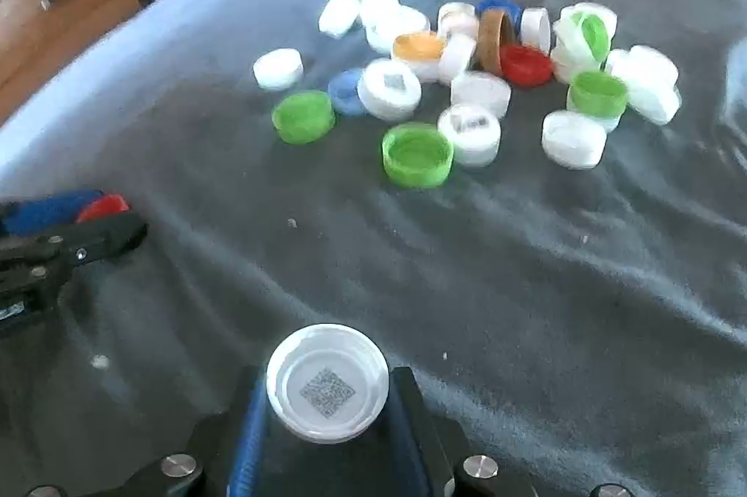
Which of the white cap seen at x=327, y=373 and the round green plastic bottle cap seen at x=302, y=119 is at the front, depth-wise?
The white cap.
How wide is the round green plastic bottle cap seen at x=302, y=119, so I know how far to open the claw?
30 mm.
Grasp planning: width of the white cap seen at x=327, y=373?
31 mm.
